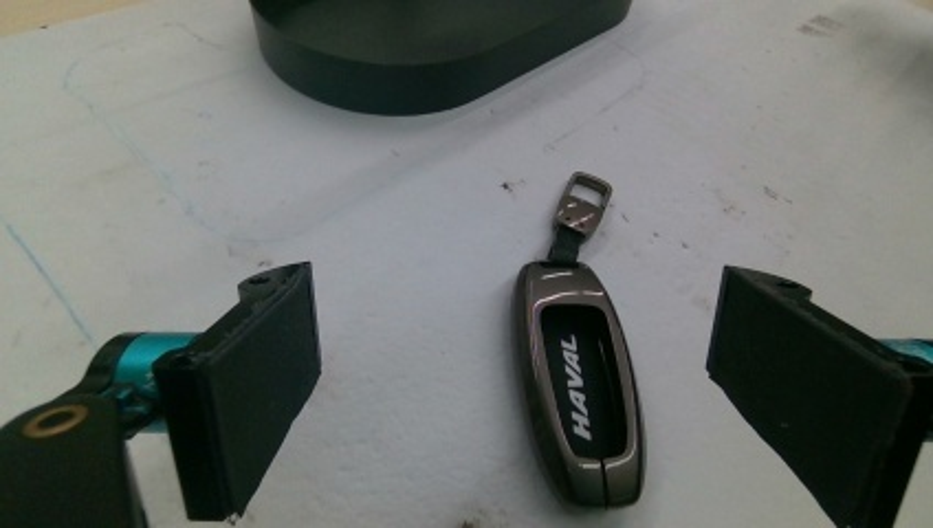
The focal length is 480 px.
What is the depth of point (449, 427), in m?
0.161
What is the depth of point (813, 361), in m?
0.072
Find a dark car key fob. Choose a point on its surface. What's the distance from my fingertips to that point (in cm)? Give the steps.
Where the fingertips would meet: pixel (507, 295), depth: about 11.4 cm
Dark car key fob: pixel (575, 366), depth: about 17.0 cm
Forward = object depth - fingertip depth = 17.0 - 11.4 = 5.6 cm
Right of the fingertips: about 2.9 cm
Down from the fingertips: about 2.9 cm
Total distance = sqrt(forward^2 + right^2 + down^2) = sqrt(5.6^2 + 2.9^2 + 2.9^2) = 6.9 cm
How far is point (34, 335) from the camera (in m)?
0.162
